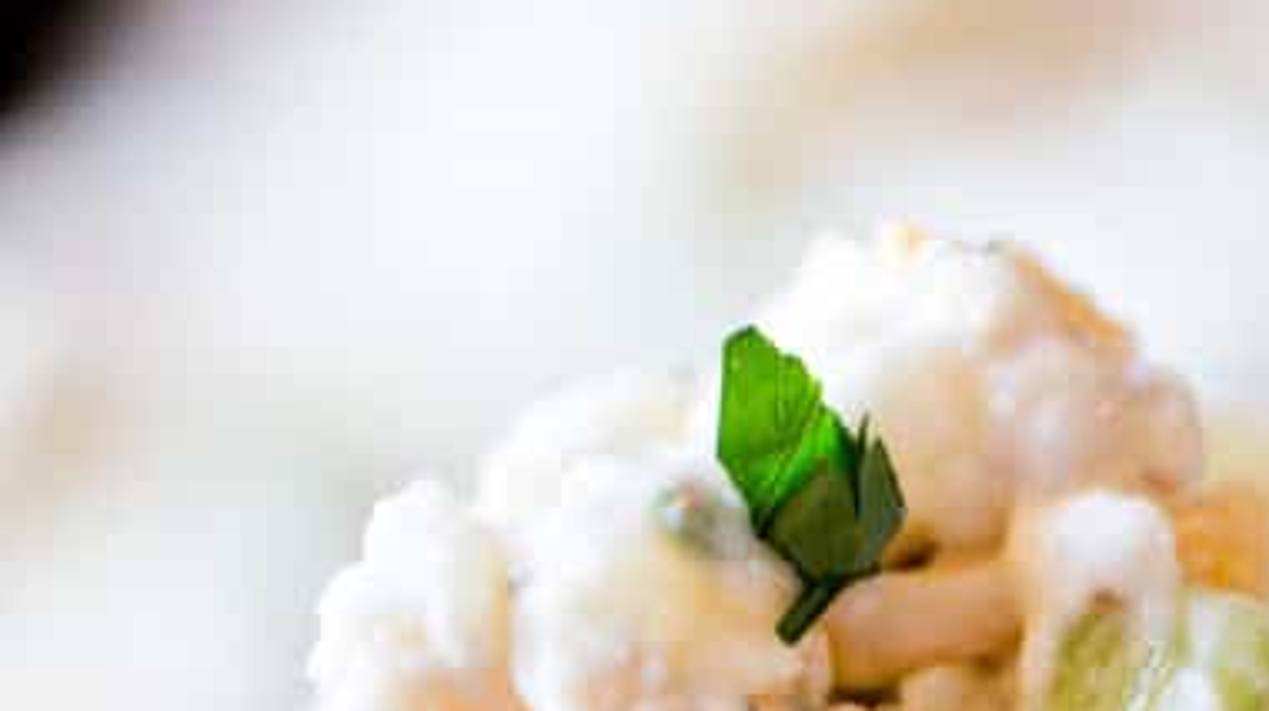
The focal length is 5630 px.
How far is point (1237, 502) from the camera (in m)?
0.23
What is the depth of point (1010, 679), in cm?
22.7
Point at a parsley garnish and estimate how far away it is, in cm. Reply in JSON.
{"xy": [803, 475], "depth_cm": 22.0}
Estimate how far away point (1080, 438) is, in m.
0.23
